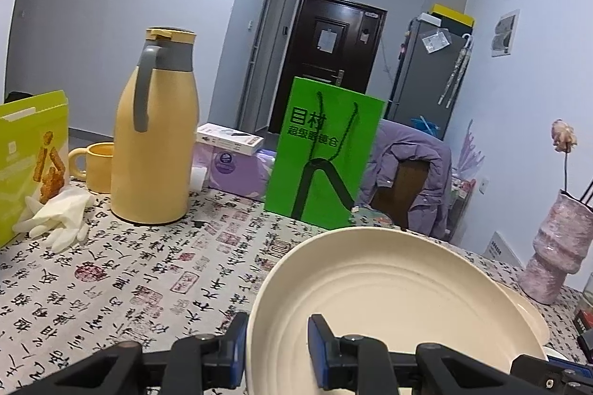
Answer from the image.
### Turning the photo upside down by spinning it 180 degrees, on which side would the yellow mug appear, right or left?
right

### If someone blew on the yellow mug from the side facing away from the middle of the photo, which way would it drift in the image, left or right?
right

